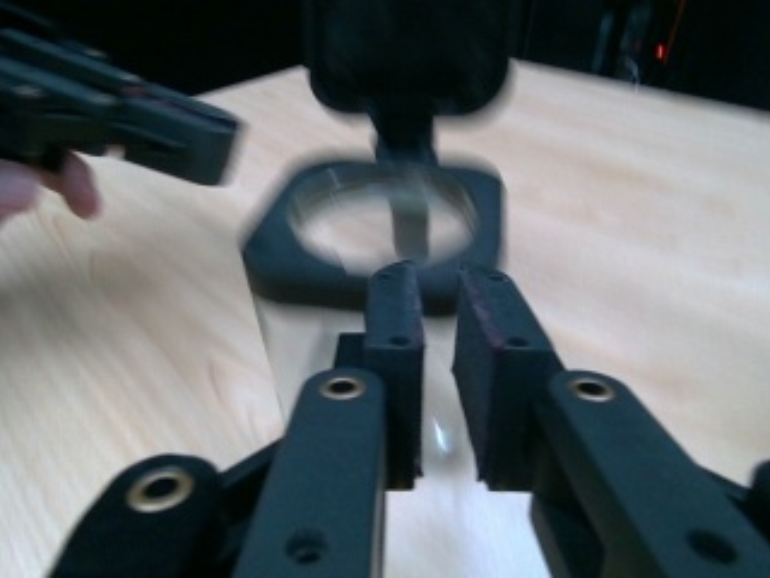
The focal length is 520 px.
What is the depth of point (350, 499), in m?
0.050
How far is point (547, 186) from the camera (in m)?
0.336
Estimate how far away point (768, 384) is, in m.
0.204
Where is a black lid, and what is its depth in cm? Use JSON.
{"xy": [403, 54], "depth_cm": 17.5}
